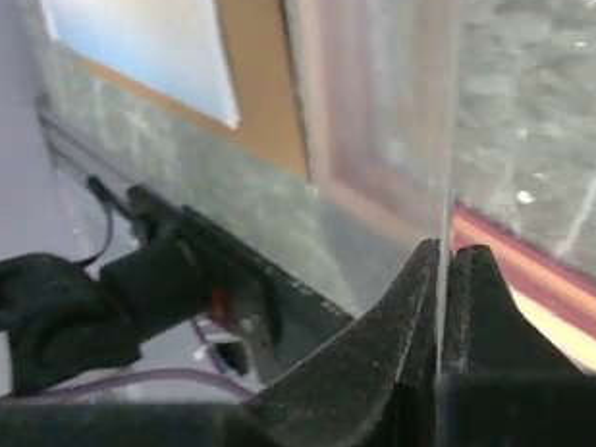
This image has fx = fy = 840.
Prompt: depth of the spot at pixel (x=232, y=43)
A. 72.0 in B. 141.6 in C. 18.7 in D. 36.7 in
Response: C. 18.7 in

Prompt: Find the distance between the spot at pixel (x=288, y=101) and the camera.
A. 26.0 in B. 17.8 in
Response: B. 17.8 in

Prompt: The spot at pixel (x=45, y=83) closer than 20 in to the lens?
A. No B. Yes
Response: A. No

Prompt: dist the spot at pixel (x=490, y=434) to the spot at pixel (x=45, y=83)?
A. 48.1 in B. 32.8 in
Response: B. 32.8 in

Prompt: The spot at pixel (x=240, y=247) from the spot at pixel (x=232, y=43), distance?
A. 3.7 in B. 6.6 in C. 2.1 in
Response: B. 6.6 in

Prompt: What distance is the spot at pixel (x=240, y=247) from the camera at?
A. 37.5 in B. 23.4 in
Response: B. 23.4 in

